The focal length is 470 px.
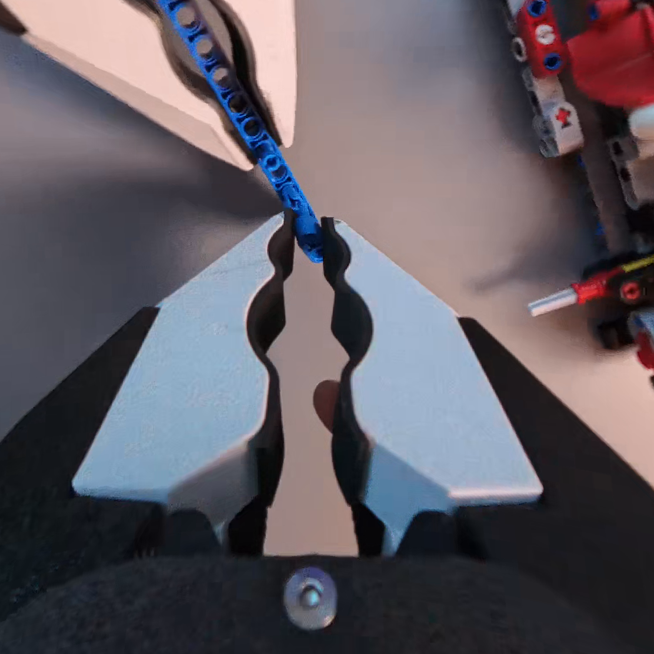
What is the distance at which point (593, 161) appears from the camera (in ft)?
0.49

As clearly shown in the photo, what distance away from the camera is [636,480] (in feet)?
0.23

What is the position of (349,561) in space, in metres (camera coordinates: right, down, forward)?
(0.002, 0.025, 0.057)

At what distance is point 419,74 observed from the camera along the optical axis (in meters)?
0.15

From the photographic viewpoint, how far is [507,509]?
0.219 ft

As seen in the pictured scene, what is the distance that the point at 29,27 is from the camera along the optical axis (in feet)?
0.28

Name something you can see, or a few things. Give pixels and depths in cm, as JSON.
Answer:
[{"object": "beam", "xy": [176, 6], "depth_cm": 10.3}]

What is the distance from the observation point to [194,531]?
2.43 inches

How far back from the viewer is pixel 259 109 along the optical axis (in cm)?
12.0

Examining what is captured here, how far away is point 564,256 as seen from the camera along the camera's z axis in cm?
17.2
